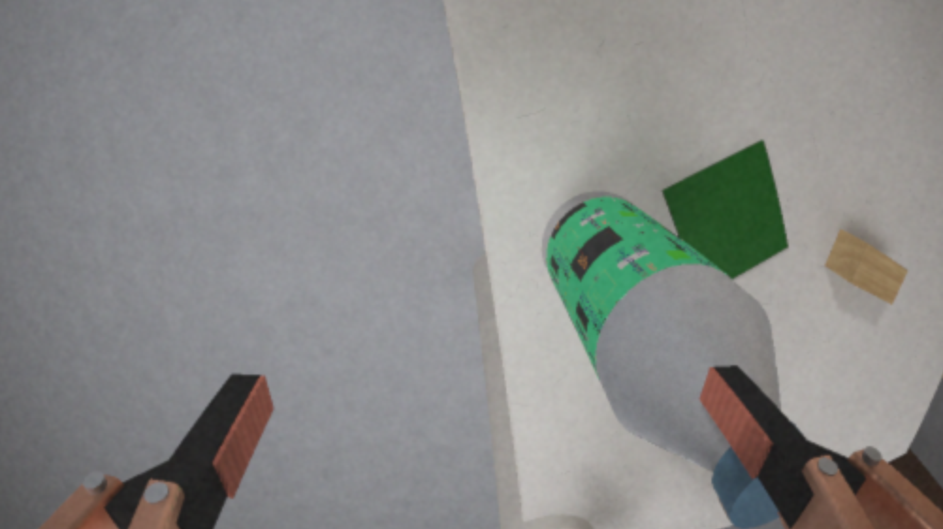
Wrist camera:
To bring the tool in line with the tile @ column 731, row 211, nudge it right.
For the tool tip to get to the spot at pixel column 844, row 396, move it 372 mm to the right, 158 mm down and 170 mm forward.
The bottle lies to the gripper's right.
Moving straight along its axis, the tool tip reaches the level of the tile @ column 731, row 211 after 165 mm.
